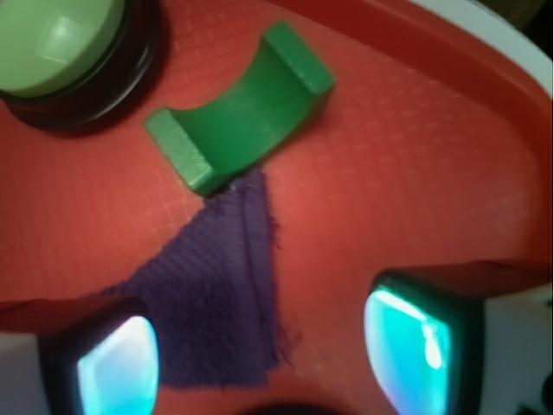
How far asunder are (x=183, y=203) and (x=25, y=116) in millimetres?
81

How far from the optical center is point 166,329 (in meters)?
0.104

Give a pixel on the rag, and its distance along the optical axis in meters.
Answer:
[221, 297], 0.104 meters

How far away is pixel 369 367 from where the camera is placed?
114 mm

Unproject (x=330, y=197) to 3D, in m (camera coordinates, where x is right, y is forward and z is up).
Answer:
(0.028, 0.118, 0.006)

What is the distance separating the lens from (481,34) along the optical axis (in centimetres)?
12.3

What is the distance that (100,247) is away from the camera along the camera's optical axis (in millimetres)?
123

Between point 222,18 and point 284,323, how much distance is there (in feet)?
0.448

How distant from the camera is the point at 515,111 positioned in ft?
0.368

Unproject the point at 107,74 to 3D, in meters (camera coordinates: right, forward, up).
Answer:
(-0.060, 0.106, 0.053)

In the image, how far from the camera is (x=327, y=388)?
4.52 inches

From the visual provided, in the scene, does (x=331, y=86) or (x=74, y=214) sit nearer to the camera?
(x=331, y=86)

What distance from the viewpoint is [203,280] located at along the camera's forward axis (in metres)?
0.105

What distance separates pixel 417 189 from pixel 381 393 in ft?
0.283

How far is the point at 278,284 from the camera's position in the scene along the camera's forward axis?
0.387 ft

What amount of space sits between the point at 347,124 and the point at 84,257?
5.06 inches

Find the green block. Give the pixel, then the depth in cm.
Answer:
(246,108), 10.9 cm

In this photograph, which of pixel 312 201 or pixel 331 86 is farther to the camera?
pixel 312 201
